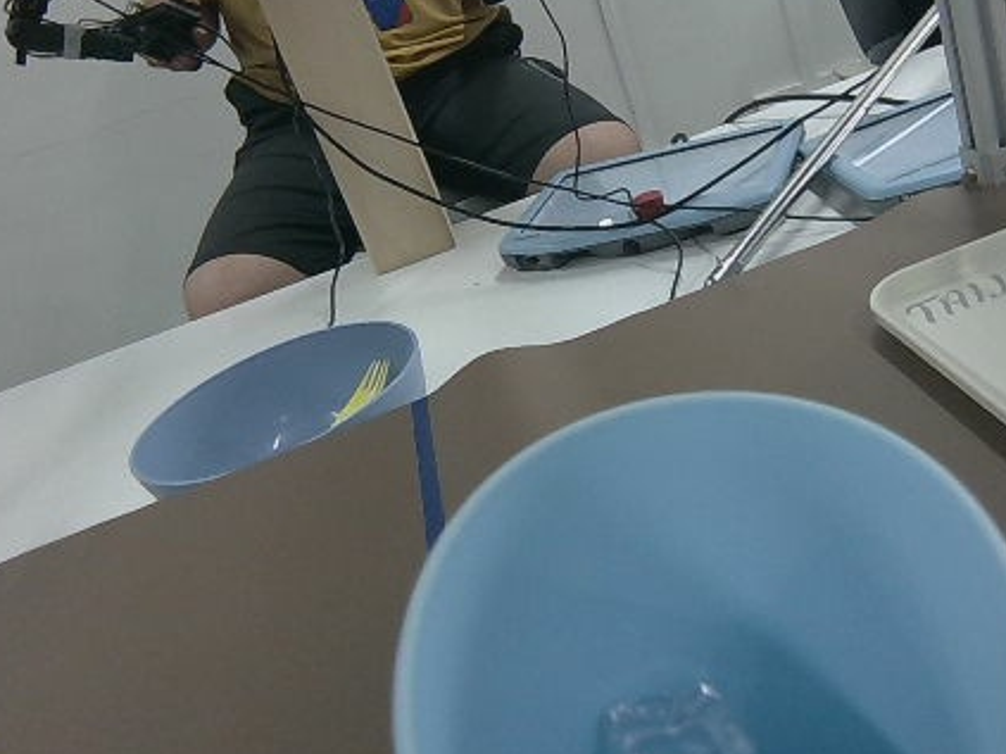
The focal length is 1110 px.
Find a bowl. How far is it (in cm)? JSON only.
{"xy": [277, 400], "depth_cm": 80.7}
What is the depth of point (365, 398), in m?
0.798
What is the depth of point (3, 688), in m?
0.502
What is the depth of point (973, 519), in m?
0.195
